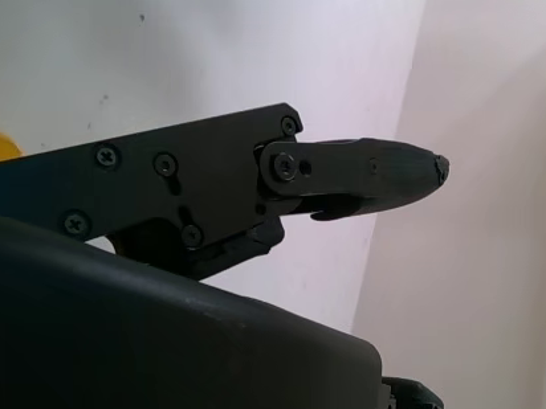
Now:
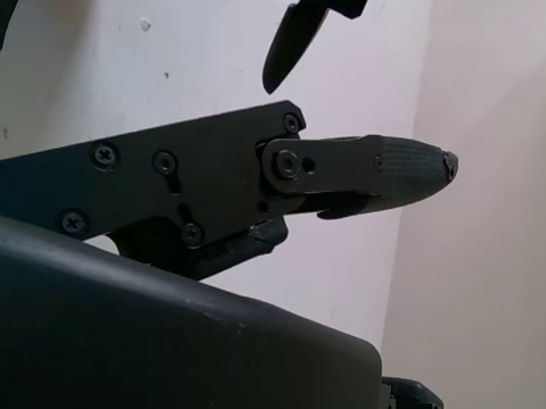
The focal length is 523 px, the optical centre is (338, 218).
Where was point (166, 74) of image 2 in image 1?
[143, 18]
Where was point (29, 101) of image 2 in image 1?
out of view
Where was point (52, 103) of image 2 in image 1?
[17, 31]
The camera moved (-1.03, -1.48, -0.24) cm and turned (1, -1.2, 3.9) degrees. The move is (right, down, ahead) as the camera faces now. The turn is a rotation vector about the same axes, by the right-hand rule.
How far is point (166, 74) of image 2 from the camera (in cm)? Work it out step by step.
Match in image 1: (143, 18)
Lens distortion: small
With the camera's turn undone = (143, 18) rotated by (-1, 1.2, -3.9) degrees = (144, 43)
Disparity in y = 43 − 74 = -31 px
Pixels from centre = 43 − 218 = -175 px
Depth = (focal length × move down − pixels from centre × move ahead) / disparity = (523 × (-1.48) − (-175) × (-0.24)) / (-31) = (-774.04 − 42) / (-31) = -816.04 / (-31) = 26.3 cm
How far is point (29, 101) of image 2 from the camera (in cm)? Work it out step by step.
Match in image 1: out of view, so can't triangulate
Depth ≈ 19.8 cm
